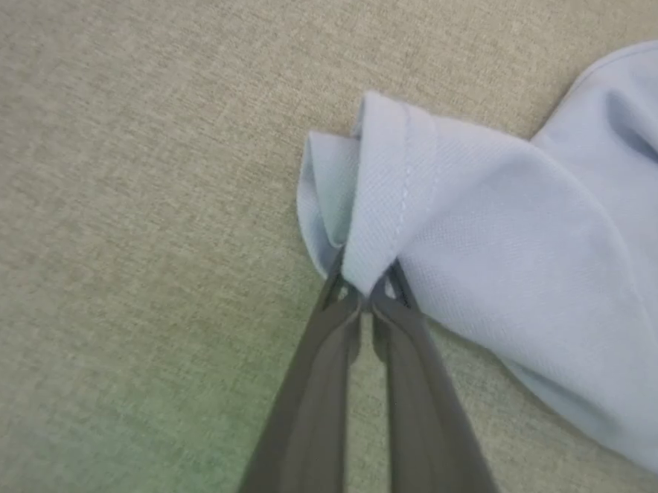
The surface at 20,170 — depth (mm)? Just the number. 108
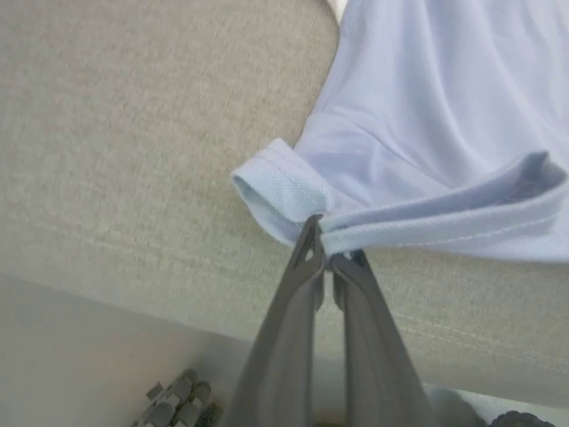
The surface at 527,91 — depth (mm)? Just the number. 182
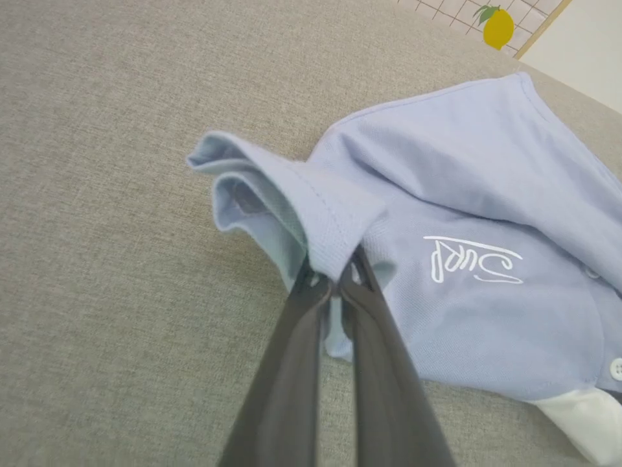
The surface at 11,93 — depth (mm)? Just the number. 172
